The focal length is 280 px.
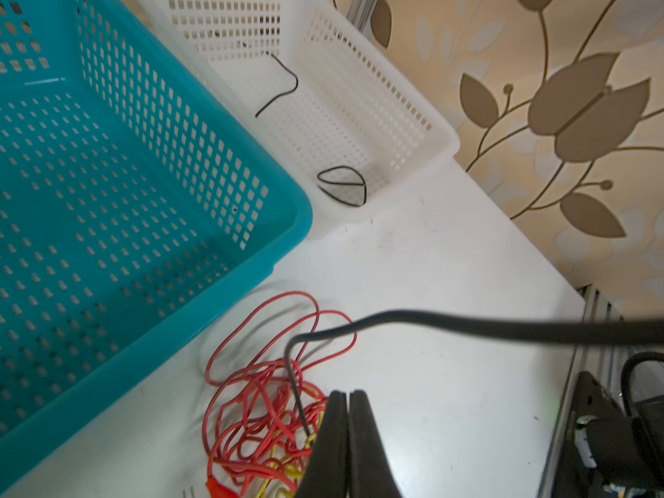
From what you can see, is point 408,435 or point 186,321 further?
point 408,435

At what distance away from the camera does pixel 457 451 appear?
272 mm

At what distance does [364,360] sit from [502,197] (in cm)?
48.6

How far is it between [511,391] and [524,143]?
16.64 inches

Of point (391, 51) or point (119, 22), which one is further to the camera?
point (391, 51)

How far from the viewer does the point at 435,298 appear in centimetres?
35.7

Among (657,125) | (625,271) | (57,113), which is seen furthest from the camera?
(625,271)

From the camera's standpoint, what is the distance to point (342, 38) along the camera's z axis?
40.8 cm

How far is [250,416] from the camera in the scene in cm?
22.7

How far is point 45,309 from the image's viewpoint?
0.22 m

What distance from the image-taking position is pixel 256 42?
42.3 cm

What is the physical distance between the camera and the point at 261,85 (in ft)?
1.39

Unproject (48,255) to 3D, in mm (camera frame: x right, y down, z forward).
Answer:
(-225, 5, 235)

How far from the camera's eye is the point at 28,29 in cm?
27.8

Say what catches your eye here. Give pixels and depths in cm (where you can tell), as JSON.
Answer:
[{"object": "red clip", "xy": [218, 488]}, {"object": "white basket", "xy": [442, 138], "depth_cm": 36.8}, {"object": "black strand", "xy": [468, 323]}]

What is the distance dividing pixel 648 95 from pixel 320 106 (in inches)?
19.16

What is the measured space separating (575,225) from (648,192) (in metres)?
0.11

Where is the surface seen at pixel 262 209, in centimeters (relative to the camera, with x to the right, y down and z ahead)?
(-5.8, -3.1, 24.1)
